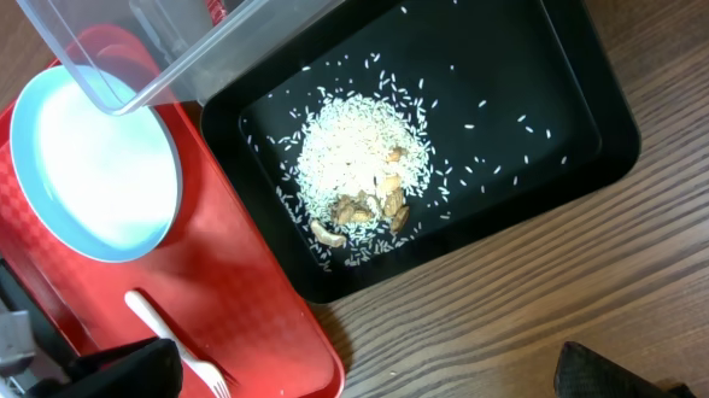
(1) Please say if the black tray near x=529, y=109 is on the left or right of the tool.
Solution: Right
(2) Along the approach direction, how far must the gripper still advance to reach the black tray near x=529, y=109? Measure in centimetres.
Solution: 21.7 centimetres
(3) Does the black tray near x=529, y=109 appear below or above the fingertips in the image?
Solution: Above
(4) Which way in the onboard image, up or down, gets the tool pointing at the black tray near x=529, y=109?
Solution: Up
